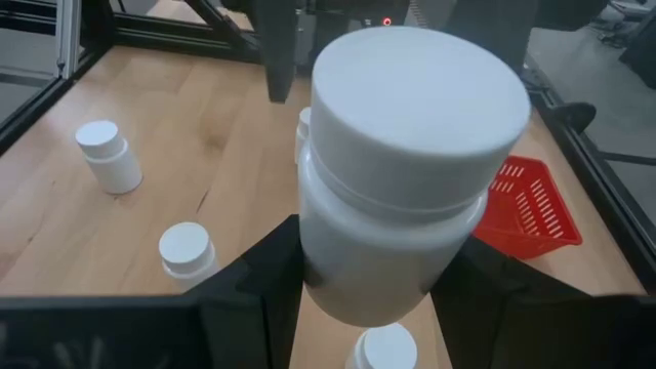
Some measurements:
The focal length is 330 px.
Query: Tell me the distance from the viewpoint to the surface at [55, 288]. Answer in cm. Return JSON.
Result: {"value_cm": 28.6}
Query: whats closer to the camera the surface at [83, 100] or the surface at [197, 187]
Return JSON.
Result: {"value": "surface at [197, 187]"}
Query: What distance separates the surface at [317, 30] from the camera in cm? Return JSON.
Result: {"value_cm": 52.4}
Query: How far is the surface at [613, 83] to the surface at [554, 236] in cm? Return JSON.
Result: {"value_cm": 325.3}
Query: Say the depth of the surface at [613, 83]. Answer in cm. Return JSON.
Result: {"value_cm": 267.7}
Query: Between the surface at [383, 243] and the surface at [554, 236], which is nearer the lens? Return JSON.
Result: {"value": "surface at [383, 243]"}
Query: How distant is the surface at [317, 30] from the surface at [55, 288] in cm? Return JSON.
Result: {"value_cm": 46.6}
